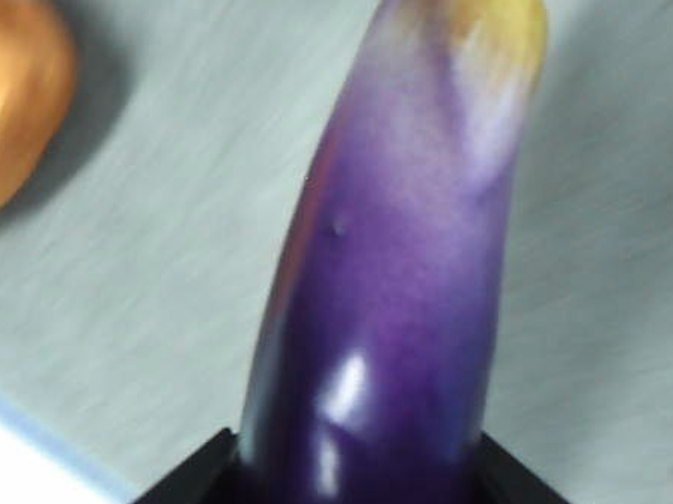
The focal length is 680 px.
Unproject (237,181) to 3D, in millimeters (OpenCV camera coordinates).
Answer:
(-35, -25, 243)

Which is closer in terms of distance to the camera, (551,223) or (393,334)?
(393,334)

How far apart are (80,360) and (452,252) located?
0.647 feet

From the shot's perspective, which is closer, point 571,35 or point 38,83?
point 38,83

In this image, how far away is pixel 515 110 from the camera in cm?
9.5

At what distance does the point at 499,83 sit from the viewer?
9.3 cm

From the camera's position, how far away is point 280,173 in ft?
0.796

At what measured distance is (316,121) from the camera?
0.242 m

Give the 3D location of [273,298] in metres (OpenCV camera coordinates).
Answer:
(-0.009, 0.007, 0.095)

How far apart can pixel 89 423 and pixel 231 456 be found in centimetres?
16.4

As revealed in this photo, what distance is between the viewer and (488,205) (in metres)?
0.090

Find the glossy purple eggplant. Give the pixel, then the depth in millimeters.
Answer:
(405,301), 84 millimeters

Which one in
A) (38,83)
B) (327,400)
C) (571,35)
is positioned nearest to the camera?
(327,400)

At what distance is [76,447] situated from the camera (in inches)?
9.77

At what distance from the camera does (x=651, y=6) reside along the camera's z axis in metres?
0.236

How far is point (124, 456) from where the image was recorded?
0.812 feet

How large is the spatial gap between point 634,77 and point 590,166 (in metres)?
0.033
